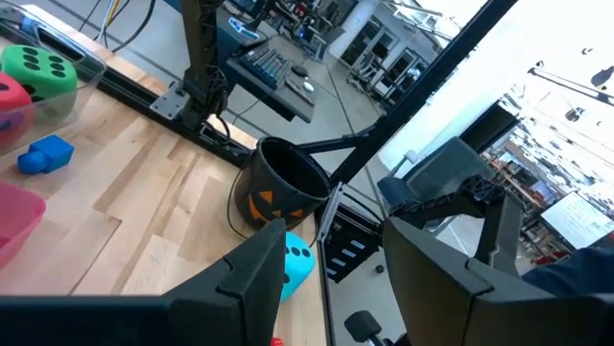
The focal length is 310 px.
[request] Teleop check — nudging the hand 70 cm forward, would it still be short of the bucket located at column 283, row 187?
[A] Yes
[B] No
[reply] [B]
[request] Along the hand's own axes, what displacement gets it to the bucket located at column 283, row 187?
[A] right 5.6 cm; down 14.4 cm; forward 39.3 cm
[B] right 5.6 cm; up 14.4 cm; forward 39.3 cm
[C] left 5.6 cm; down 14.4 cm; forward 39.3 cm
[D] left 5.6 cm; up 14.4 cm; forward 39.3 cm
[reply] [C]
